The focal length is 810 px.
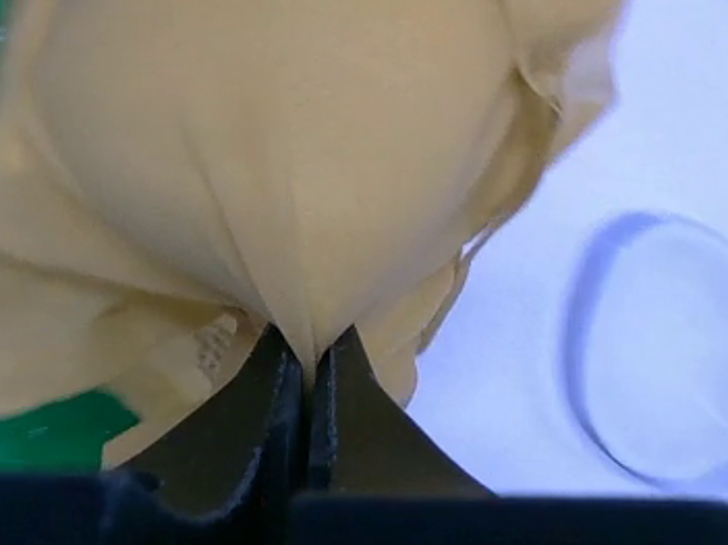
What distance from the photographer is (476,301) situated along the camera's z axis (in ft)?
1.541

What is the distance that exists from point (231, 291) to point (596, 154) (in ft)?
1.407

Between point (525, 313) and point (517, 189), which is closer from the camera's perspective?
point (517, 189)

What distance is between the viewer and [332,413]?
3.79 inches

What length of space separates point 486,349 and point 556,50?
353 mm

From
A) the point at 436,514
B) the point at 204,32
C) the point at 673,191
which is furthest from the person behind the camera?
the point at 673,191

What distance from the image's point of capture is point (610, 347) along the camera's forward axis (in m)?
0.504

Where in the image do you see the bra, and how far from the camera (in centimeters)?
(293, 61), 12.6 centimeters

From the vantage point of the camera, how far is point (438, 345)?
45.7cm

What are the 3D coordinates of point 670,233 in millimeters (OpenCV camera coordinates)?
(202, -26, 535)

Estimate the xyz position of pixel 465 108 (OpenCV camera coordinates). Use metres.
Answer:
(0.016, -0.026, 0.130)

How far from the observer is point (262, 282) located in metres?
0.126

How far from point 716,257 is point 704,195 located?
0.043m

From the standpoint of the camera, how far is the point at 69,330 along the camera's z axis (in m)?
0.153

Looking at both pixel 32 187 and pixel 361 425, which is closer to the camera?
pixel 361 425

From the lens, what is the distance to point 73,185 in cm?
13.7

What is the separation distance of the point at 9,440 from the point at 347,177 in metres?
0.296

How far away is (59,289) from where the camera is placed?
0.489ft
